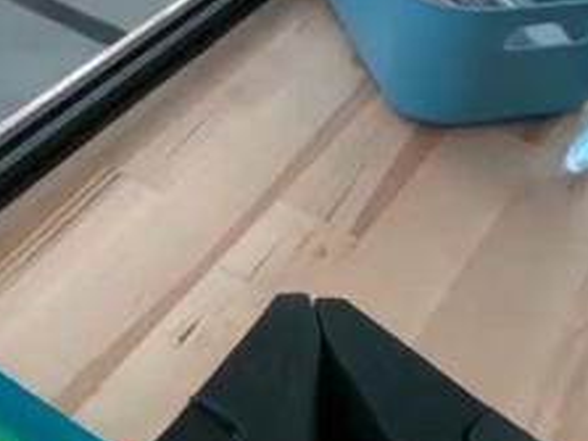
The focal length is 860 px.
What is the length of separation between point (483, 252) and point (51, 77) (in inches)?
63.85

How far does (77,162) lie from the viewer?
0.403 m

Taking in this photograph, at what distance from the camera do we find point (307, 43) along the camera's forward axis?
1.604 ft

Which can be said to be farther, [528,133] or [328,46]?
[328,46]

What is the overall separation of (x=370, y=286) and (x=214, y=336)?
0.233 feet

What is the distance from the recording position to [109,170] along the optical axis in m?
0.401

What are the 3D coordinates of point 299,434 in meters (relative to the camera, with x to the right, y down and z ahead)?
(0.000, 0.017, 0.070)

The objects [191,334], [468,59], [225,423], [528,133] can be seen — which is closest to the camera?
[225,423]

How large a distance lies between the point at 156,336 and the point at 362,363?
0.261 m

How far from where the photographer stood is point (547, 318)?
36.2cm

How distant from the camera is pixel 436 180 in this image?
41.7 cm

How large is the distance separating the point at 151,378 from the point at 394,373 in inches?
9.93

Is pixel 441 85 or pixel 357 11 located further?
pixel 357 11

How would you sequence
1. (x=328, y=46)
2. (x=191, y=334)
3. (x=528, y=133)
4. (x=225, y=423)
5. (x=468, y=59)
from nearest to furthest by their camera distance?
(x=225, y=423) < (x=191, y=334) < (x=468, y=59) < (x=528, y=133) < (x=328, y=46)

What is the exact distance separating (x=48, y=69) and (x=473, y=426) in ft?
6.296

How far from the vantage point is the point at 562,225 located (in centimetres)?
40.2

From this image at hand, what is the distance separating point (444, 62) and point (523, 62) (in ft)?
0.128

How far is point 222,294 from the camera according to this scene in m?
0.355

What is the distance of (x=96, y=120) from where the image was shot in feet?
1.372

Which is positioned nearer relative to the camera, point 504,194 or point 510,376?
point 510,376

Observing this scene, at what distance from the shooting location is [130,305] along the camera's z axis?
1.135 ft

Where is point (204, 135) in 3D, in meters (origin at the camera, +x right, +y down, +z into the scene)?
(-0.045, -0.042, 0.424)

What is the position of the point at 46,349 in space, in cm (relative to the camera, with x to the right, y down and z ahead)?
(-9.6, 5.0, 32.6)
